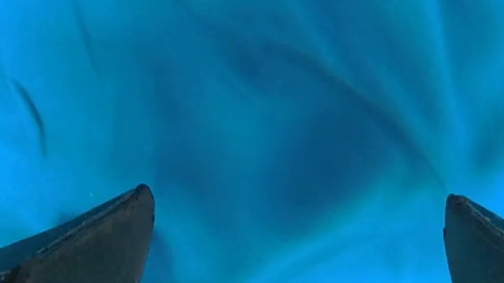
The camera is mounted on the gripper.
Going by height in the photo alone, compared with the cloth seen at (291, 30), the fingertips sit lower.
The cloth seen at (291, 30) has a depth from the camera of 5.5 inches.
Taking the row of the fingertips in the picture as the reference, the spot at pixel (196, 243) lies below it.
